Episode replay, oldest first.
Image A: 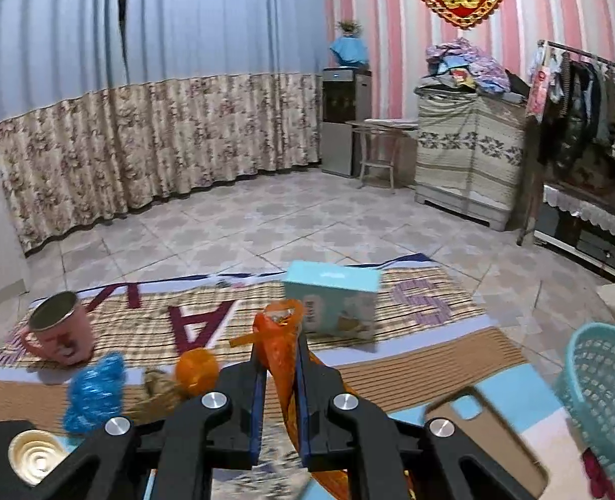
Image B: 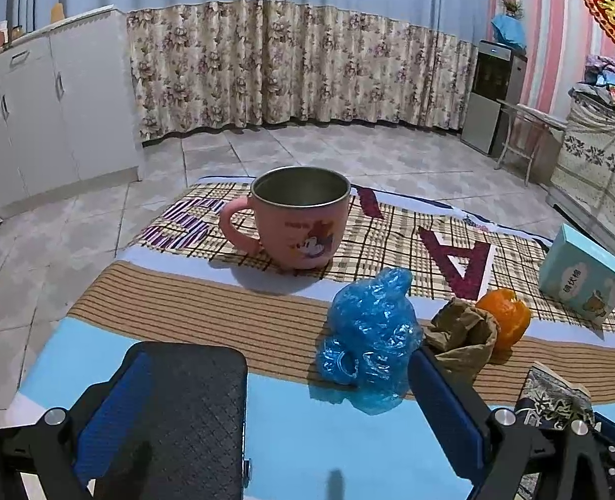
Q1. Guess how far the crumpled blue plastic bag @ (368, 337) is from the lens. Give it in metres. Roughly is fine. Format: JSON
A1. {"value_m": 0.17}

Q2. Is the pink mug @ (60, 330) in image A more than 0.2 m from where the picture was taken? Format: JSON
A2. {"value": true}

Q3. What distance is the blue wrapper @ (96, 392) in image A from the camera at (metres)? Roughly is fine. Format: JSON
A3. {"value_m": 0.21}

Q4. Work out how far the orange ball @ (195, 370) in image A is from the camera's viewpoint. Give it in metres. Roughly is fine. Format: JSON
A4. {"value_m": 0.25}

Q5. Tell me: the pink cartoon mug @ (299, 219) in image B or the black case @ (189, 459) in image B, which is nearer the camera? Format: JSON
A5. {"value": "black case"}

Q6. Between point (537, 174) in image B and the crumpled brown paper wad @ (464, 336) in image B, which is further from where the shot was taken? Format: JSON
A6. {"value": "point (537, 174) in image B"}

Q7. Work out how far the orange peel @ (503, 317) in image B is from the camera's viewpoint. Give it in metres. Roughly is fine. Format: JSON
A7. {"value_m": 0.19}

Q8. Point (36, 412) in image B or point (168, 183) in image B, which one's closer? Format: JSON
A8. {"value": "point (36, 412) in image B"}

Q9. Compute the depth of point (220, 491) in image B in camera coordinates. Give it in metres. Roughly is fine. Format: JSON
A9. {"value_m": 0.11}

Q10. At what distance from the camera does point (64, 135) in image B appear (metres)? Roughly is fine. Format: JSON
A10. {"value_m": 1.06}

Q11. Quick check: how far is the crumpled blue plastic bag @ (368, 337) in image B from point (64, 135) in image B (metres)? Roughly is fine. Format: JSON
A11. {"value_m": 1.59}

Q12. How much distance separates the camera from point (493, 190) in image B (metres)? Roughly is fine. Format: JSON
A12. {"value_m": 1.70}

